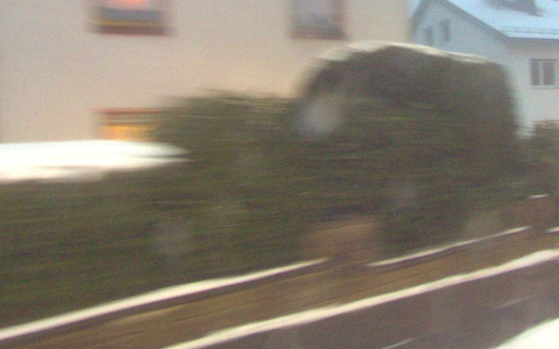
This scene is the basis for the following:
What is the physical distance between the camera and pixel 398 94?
5300 mm

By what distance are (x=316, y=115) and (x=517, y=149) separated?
382 centimetres

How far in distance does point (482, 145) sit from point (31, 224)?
4.55 m

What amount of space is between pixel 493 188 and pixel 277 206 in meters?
3.14

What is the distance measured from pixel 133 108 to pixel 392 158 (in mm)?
5935

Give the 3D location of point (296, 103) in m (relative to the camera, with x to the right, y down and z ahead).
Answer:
(0.16, -0.61, 4.67)

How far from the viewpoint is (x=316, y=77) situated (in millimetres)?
6041

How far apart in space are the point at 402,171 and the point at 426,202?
49 cm

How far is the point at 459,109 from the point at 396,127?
40.4 inches

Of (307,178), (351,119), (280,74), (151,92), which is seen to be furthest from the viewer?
(280,74)

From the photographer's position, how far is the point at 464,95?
5628 mm

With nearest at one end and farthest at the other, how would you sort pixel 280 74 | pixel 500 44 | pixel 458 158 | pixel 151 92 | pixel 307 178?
pixel 307 178
pixel 458 158
pixel 151 92
pixel 280 74
pixel 500 44

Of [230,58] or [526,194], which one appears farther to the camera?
[230,58]

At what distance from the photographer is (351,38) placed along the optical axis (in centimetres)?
1069

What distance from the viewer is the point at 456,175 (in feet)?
18.1

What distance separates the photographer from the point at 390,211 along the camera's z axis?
524 cm

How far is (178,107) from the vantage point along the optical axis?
9701mm

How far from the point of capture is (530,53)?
22.3m

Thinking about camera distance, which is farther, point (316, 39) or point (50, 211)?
point (316, 39)

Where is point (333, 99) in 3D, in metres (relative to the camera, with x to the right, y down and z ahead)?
(0.53, -0.70, 4.95)

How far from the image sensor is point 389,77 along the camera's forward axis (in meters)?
5.32

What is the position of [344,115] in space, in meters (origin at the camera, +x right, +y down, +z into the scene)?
(0.62, -0.54, 4.84)

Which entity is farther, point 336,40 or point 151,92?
point 336,40
